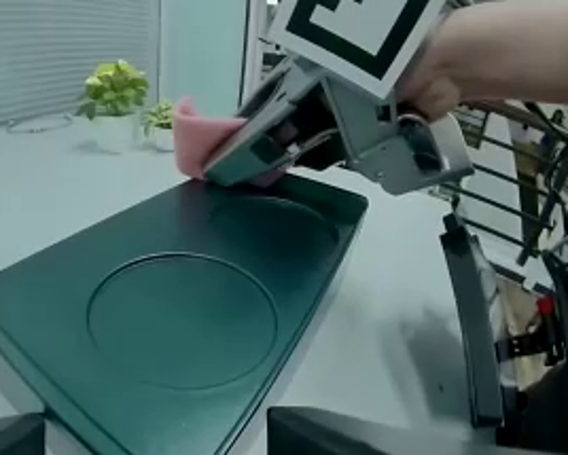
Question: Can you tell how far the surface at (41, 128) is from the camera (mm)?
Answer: About 582 millimeters.

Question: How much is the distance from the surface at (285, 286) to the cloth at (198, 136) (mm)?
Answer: About 130 millimeters.

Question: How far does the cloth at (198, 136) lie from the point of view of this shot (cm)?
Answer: About 22.1 centimeters.

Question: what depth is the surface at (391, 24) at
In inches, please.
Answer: About 5.4 inches.

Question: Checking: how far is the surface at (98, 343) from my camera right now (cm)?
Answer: About 9.6 centimeters.

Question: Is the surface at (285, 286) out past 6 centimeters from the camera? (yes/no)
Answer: Yes.

